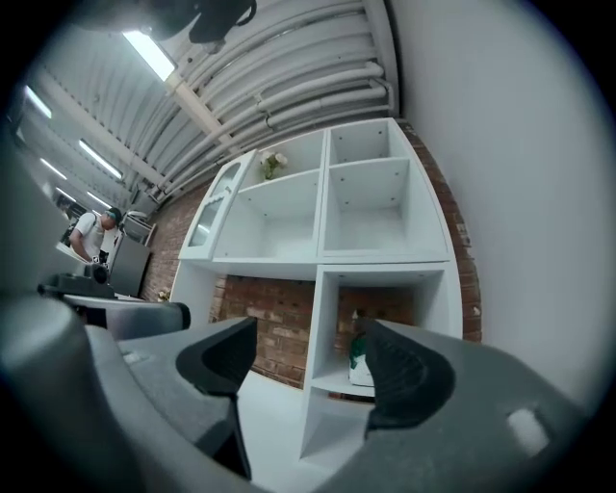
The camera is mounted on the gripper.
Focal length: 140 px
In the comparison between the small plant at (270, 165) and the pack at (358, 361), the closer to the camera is the pack.
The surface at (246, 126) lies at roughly 119.3 cm from the camera.
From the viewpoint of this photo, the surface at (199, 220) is 65.1 cm away.
